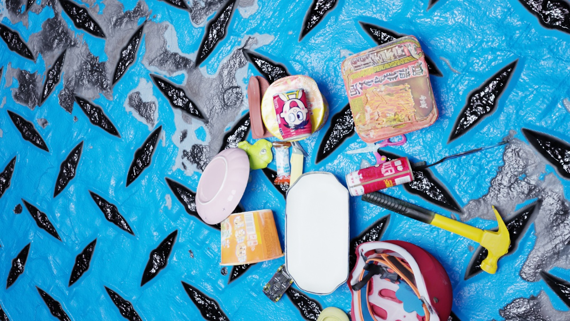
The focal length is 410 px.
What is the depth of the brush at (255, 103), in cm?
95.1
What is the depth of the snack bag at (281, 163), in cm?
96.5
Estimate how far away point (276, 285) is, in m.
0.970
